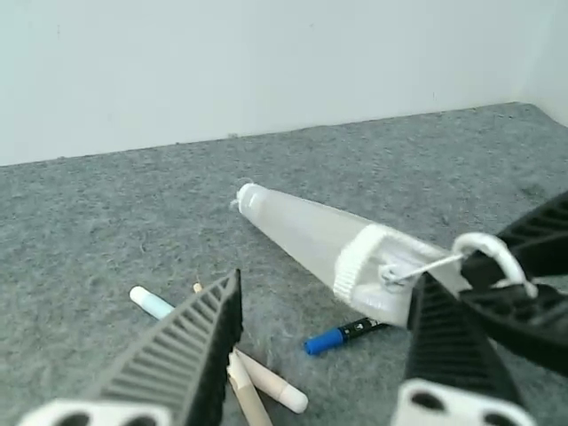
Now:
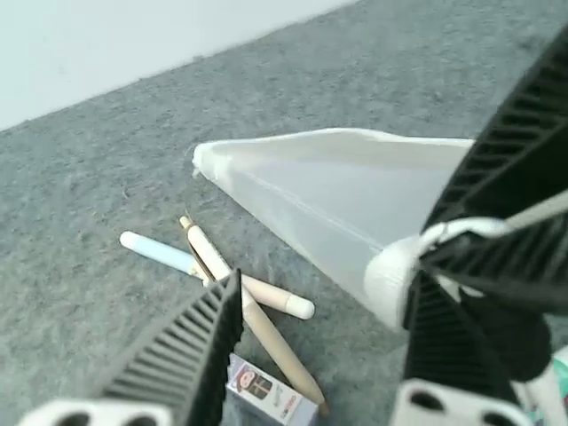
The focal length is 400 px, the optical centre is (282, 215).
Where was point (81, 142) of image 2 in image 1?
[110, 189]
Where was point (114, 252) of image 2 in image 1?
[121, 304]
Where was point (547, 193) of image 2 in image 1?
moved
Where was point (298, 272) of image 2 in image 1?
[296, 361]
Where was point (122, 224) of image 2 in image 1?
[133, 277]
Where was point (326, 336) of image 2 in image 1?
out of view
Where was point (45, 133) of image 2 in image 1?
[78, 173]
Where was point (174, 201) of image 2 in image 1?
[187, 264]
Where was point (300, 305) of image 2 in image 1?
[294, 397]
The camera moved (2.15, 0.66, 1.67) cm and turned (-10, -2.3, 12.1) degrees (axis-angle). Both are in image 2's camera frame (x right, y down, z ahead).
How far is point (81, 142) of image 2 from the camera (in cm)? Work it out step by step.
Match in image 1: (110, 189)
Lens distortion: small
Corrected for the turn = (110, 189) rotated by (10, 2.3, -12.1) degrees = (117, 155)
Shift in x = 117 - 81 = 36 px
Pixels from centre = 117 - 282 = -165 px
Depth = (focal length × move right - pixels from centre × move ahead) / shift = (400 × 2.15 - (-165) × 1.67) / 36 = (860 - (-275.55)) / 36 = 1135.55 / 36 = 31.5 cm
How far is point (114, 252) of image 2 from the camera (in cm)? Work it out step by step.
Match in image 1: (121, 304)
Lens distortion: small
Corrected for the turn = (121, 304) rotated by (10, 2.3, -12.1) degrees = (158, 261)
Shift in x = 158 - 114 = 44 px
Pixels from centre = 158 - 282 = -124 px
Depth = (focal length × move right - pixels from centre × move ahead) / shift = (400 × 2.15 - (-124) × 1.67) / 44 = (860 - (-207.08)) / 44 = 1067.08 / 44 = 24.3 cm
